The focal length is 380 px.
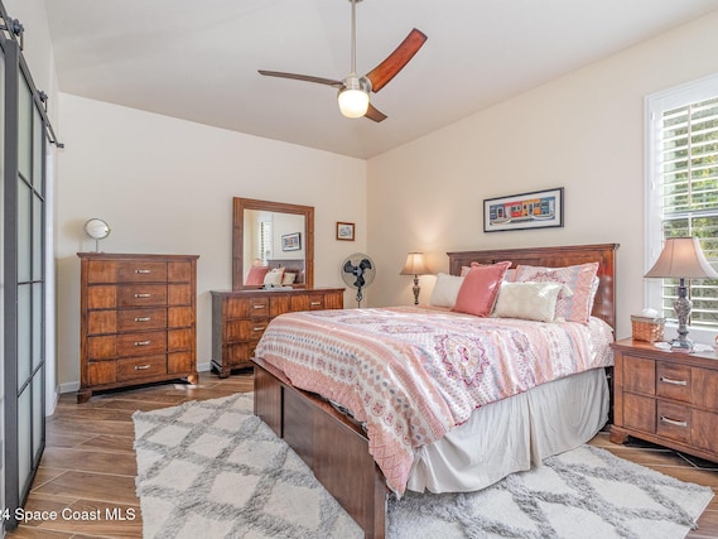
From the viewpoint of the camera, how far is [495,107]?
3.89 metres

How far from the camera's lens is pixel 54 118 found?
332 centimetres

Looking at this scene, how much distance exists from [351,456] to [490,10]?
3.03m

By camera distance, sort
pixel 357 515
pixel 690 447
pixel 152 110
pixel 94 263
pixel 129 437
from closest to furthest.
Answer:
1. pixel 357 515
2. pixel 690 447
3. pixel 129 437
4. pixel 94 263
5. pixel 152 110

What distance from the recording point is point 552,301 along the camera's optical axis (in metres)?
2.69

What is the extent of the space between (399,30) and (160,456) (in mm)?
3398

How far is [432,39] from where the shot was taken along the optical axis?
3061 mm

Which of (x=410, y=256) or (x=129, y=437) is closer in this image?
(x=129, y=437)

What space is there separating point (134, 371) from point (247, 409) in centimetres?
127

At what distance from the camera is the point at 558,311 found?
2817 millimetres

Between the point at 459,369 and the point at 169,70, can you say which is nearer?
the point at 459,369

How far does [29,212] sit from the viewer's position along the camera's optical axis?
2.07 meters

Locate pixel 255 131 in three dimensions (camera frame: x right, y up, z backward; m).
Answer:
(-1.25, 1.67, -4.66)

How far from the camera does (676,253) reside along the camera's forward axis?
2.30 m

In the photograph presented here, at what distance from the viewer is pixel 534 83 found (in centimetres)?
347

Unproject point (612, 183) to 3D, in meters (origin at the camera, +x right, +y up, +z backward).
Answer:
(2.02, 0.68, -3.00)

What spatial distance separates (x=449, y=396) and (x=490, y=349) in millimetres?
448

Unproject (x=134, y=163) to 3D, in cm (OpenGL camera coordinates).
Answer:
(-233, 110, -403)

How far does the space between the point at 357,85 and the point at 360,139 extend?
2.86m

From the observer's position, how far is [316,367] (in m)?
2.12

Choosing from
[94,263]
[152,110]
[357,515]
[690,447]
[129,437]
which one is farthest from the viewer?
[152,110]

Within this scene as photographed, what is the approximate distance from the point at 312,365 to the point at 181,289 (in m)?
2.25
